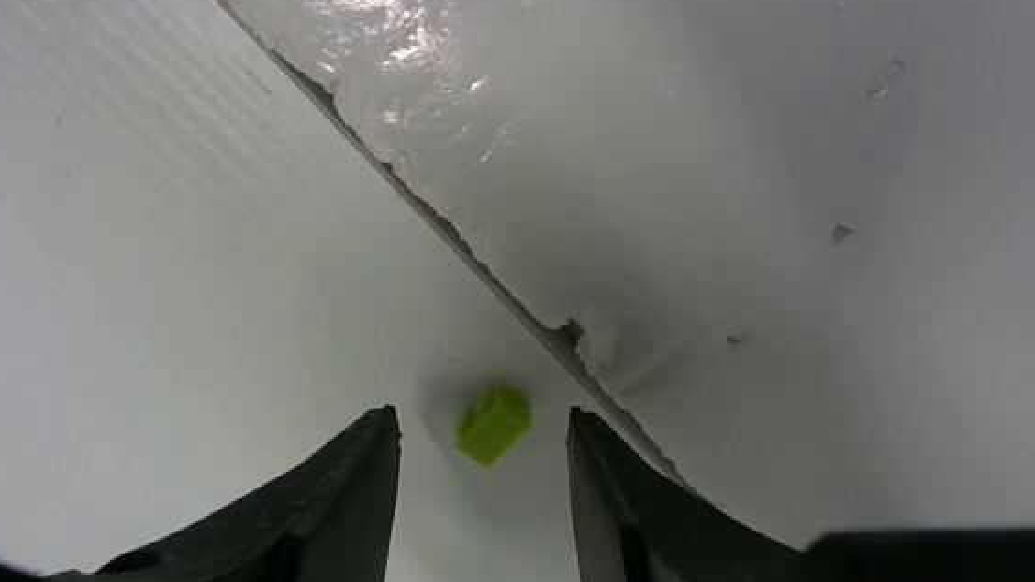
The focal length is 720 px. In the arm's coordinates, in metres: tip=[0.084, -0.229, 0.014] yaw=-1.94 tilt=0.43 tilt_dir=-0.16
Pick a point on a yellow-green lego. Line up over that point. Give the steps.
Yellow-green lego: at (492, 423)
Where the gripper would land: (486, 405)
Gap right in the image ≈ 0.001 m
Gap up in the image ≈ -0.004 m
Image right, in the arm's axes = (cos(yaw), sin(yaw)) = (cos(-1.94), sin(-1.94)) = (-0.361, -0.933)
Image up, in the arm's axes = (-sin(yaw), cos(yaw)) = (0.933, -0.361)
Move = gap right × image right + gap up × image up = 0.001 × (-0.361, -0.933) + (-0.004) × (0.933, -0.361) = (-0.004, 0.001) m
New position = tip + move = (0.084, -0.229) + (-0.004, 0.001) = (0.080, -0.228) m
Distance to move = √((-0.004)² + 0.001²) = 0.004 m
Lined up already (within 0.02 m)? 0.004 < 0.02, so yes
